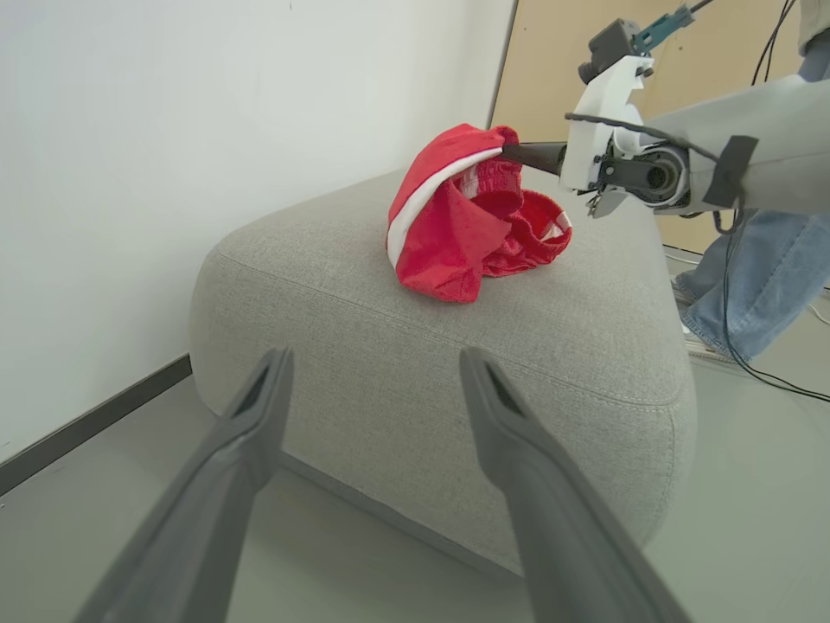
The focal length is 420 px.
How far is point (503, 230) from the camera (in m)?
0.365
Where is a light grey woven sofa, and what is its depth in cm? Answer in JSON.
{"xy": [593, 345], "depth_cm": 37.1}
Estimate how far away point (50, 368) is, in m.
0.563
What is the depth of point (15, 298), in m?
0.497
